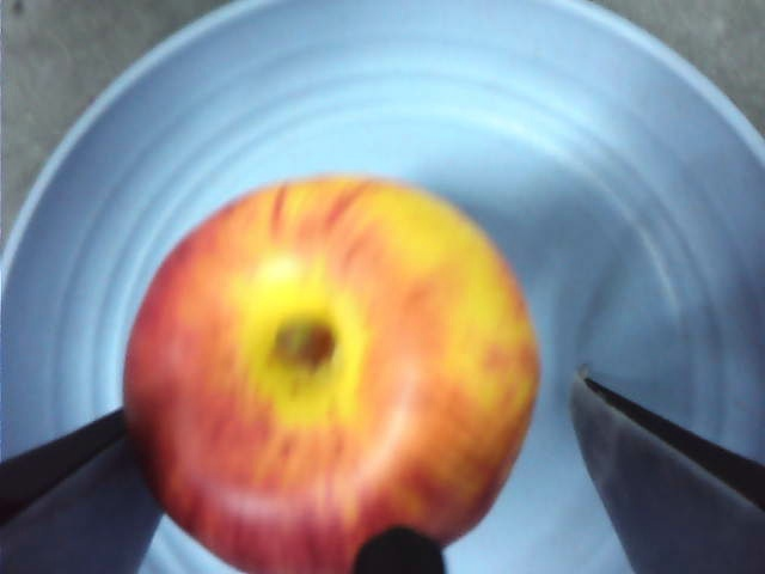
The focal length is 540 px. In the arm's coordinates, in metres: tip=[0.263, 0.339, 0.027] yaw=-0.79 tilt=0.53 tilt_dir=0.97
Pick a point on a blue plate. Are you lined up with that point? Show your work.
Blue plate: at (612, 172)
Going straight down, the gripper lands at: (391, 389)
Gap right in the picture ≈ 0.056 m
Gap up in the picture ≈ 0.055 m
Picture right, in the arm's axes = (cos(yaw), sin(yaw)) = (cos(-0.79), sin(-0.79)) = (0.704, -0.710)
Picture up, in the arm's axes = (-sin(yaw), cos(yaw)) = (0.710, 0.704)
Move = gap right × picture right + gap up × picture up = 0.056 × (0.704, -0.710) + 0.055 × (0.710, 0.704) = (0.078, -0.001) m
Target = tip + move = (0.263, 0.339) + (0.078, -0.001) = (0.341, 0.338) m
Distance to move = √(0.078² + (-0.001)²) = 0.078 m
Lined up (within 0.02 m)? 0.078 ≥ 0.02, so no
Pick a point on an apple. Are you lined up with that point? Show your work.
Apple: at (332, 359)
Going straight down, the gripper lands at: (391, 389)
Gap right in the picture ≈ -0.002 m
Gap up in the picture ≈ 0.006 m
Picture right, in the arm's axes = (cos(yaw), sin(yaw)) = (cos(-0.79), sin(-0.79)) = (0.704, -0.710)
Picture up, in the arm's axes = (-sin(yaw), cos(yaw)) = (0.710, 0.704)
Move = gap right × picture right + gap up × picture up = -0.002 × (0.704, -0.710) + 0.006 × (0.710, 0.704) = (0.003, 0.006) m
Target = tip + move = (0.263, 0.339) + (0.003, 0.006) = (0.266, 0.345) m
Distance to move = √(0.003² + 0.006²) = 0.007 m
Lined up (within 0.02 m)? 0.007 < 0.02, so yes
